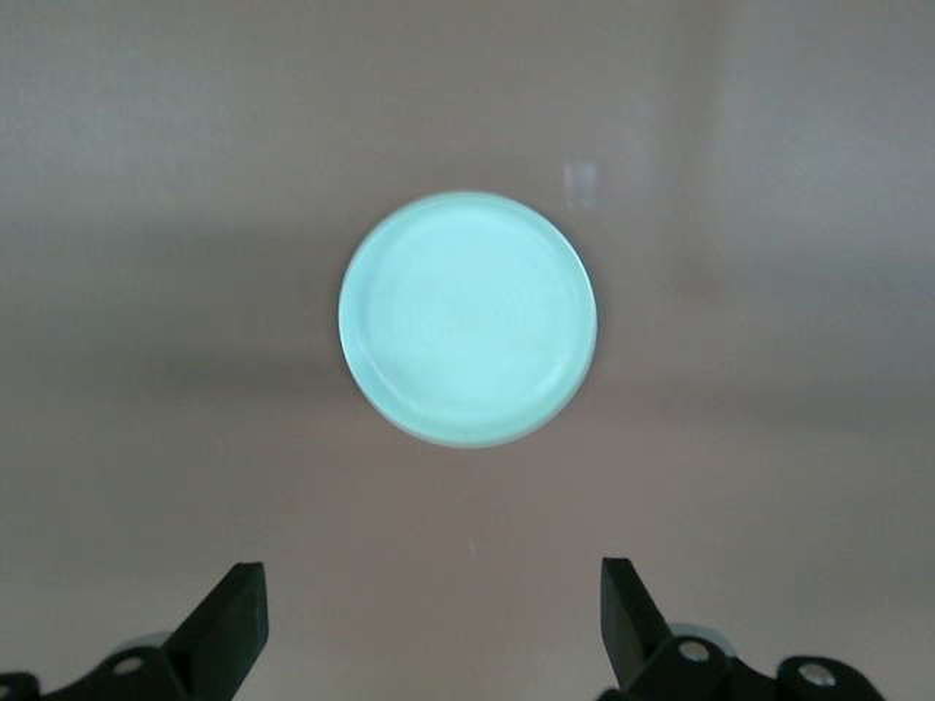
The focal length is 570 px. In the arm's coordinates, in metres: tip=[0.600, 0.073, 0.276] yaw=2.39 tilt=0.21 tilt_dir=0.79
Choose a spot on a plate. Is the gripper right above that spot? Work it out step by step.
Plate: pixel (469, 313)
Going straight down, the gripper lands at: (459, 330)
Error right in the image ≈ 0.007 m
Error up in the image ≈ 0.012 m
Image right, in the arm's axes = (cos(yaw), sin(yaw)) = (cos(2.39), sin(2.39)) = (-0.731, 0.683)
Image up, in the arm's axes = (-sin(yaw), cos(yaw)) = (-0.683, -0.731)
Move = error right × image right + error up × image up = 0.007 × (-0.731, 0.683) + 0.012 × (-0.683, -0.731) = (-0.013, -0.004) m
Target = tip + move = (0.600, 0.073) + (-0.013, -0.004) = (0.587, 0.069) m
Length of the move = √((-0.013)² + (-0.004)²) = 0.014 m
Lined up (within 0.02 m)? 0.014 < 0.02, so yes
